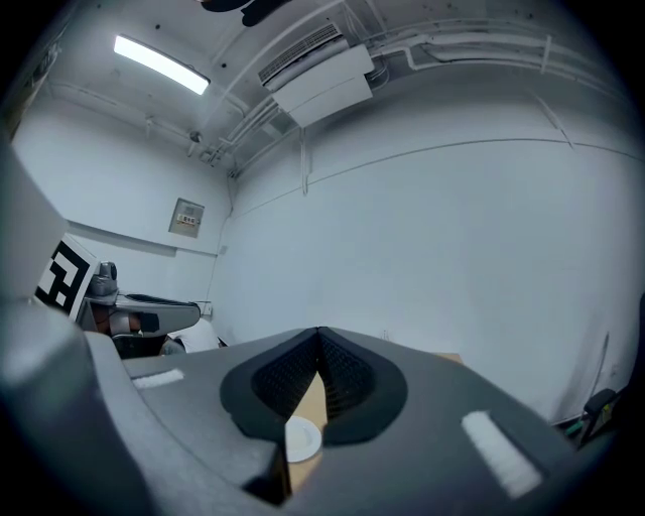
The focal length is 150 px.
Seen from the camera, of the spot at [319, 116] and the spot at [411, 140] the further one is the spot at [319, 116].
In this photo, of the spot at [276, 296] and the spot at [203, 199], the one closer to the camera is the spot at [276, 296].
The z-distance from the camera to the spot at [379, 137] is 4 feet.
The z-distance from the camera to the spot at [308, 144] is 5 feet.
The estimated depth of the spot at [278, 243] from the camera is 5 feet.
